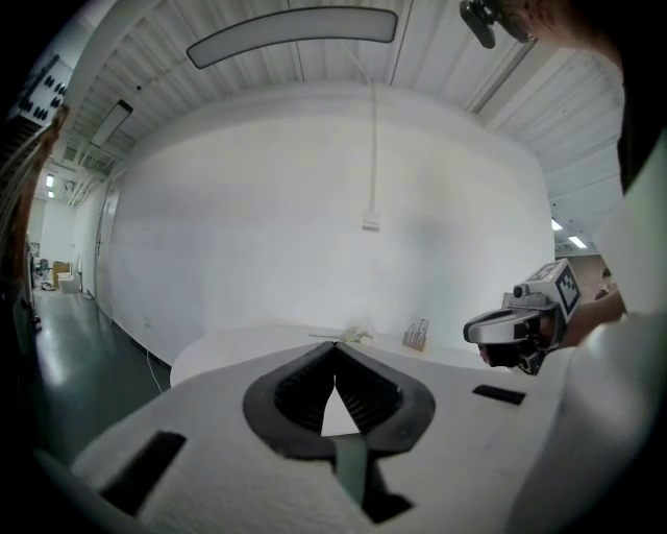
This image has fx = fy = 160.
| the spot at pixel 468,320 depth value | 766 mm |
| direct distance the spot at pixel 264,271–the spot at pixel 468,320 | 1252 mm |
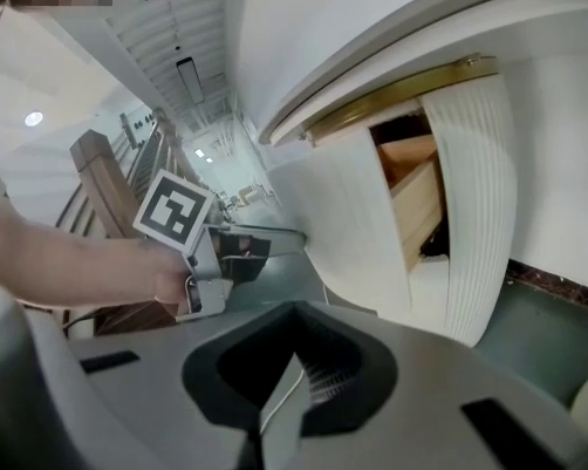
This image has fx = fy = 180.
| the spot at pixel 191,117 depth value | 3098 mm |
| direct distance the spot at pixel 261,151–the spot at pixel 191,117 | 1929 mm |
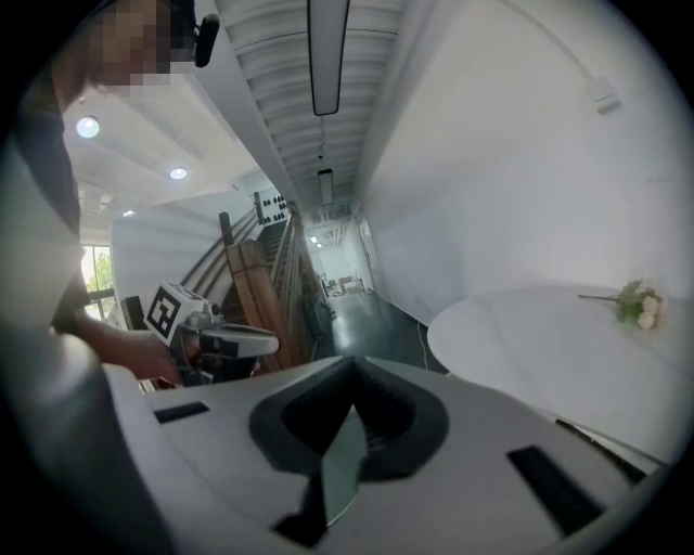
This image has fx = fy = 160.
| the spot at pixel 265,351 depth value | 184 mm |
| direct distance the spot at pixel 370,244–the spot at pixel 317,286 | 1412 mm |
